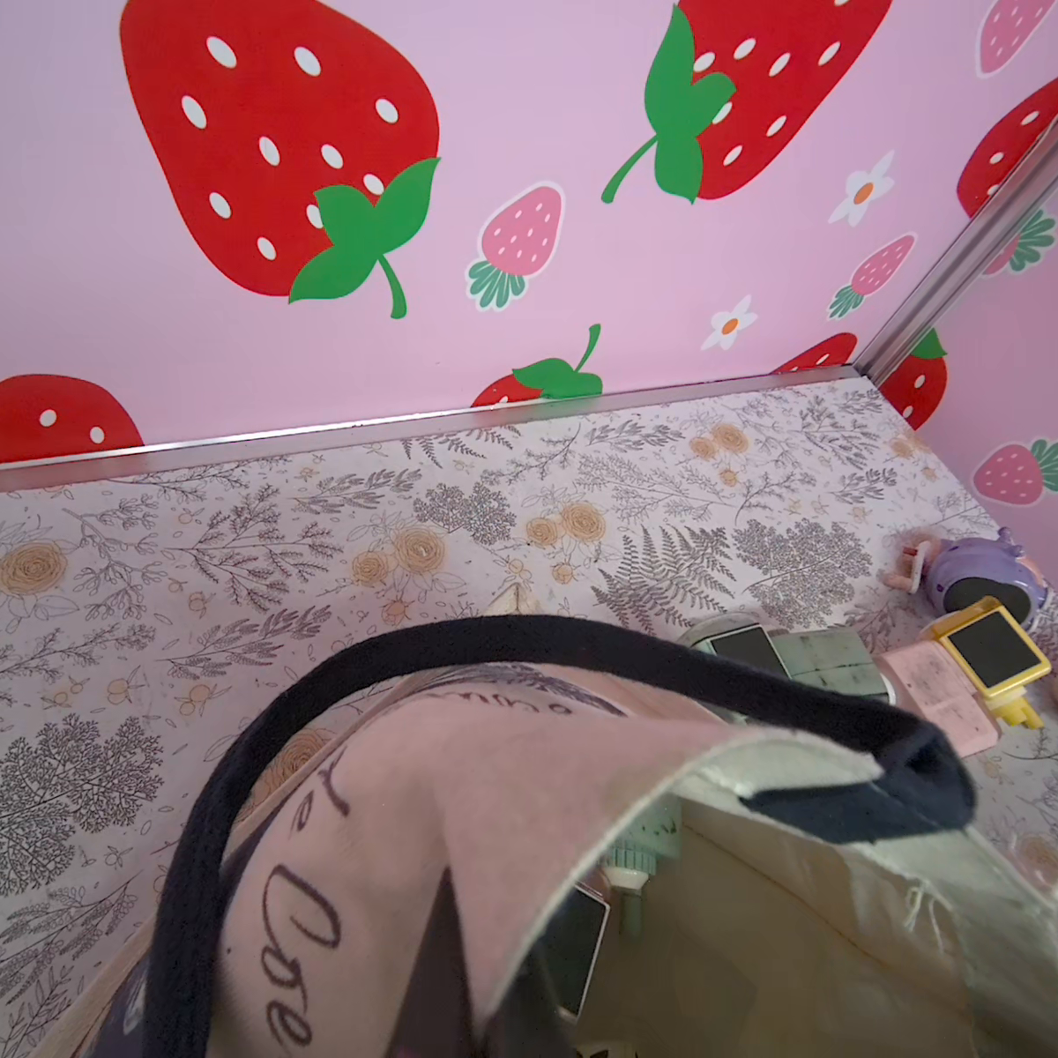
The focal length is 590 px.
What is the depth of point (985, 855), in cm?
11.0
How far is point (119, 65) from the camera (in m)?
0.283
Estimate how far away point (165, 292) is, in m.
0.373
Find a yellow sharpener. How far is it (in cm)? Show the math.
Position in the image: (979, 633)
Opposite edges: (976, 685), (1029, 637)
Apparent size = √((1029 − 976)² + (685 − 637)²) = 72 px
Actual size ≈ 5.0 cm
Distance from the camera = focal length × actual size / apparent size = 590 × 5.0 / 72 = 41.0 cm
